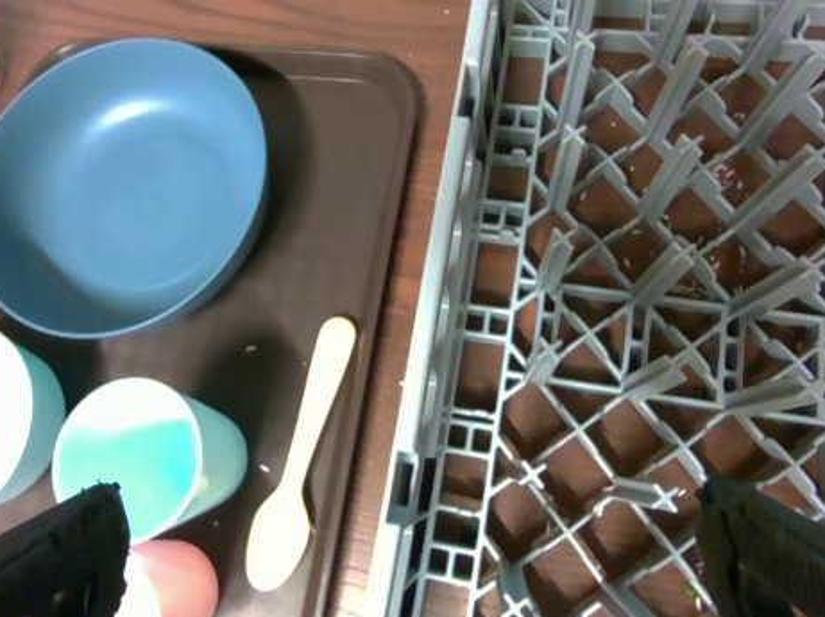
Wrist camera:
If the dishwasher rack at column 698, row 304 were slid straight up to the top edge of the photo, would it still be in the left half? no
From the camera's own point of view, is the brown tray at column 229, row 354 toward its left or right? left
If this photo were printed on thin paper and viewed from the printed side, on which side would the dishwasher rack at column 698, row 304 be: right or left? right
